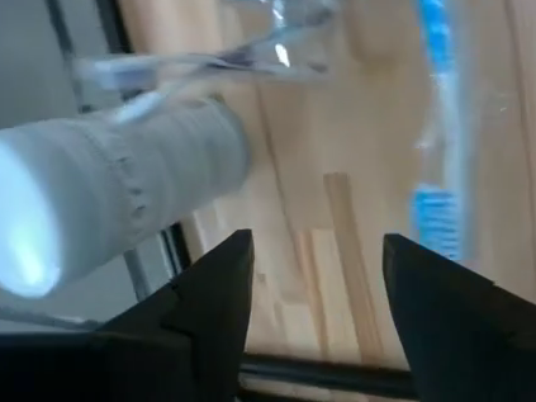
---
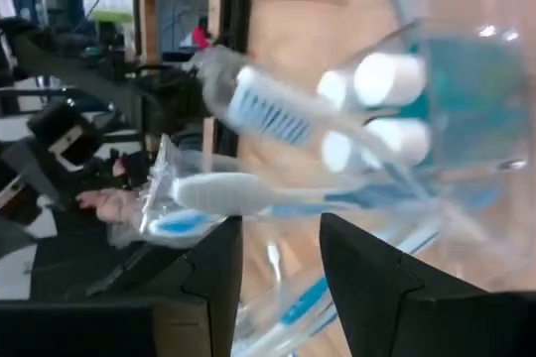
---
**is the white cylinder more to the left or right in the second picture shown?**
Right.

